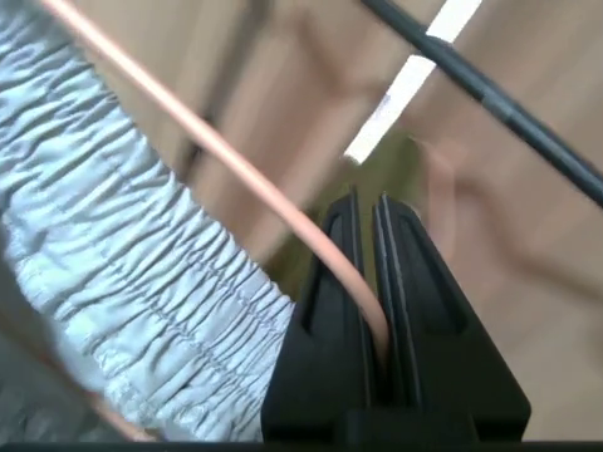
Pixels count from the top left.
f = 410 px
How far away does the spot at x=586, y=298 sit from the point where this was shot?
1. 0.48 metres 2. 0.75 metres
1. 0.48 metres
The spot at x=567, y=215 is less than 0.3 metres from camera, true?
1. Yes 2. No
2. No
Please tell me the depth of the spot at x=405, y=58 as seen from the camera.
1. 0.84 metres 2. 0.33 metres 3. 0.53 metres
3. 0.53 metres
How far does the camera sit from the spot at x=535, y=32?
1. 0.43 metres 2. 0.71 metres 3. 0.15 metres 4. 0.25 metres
1. 0.43 metres
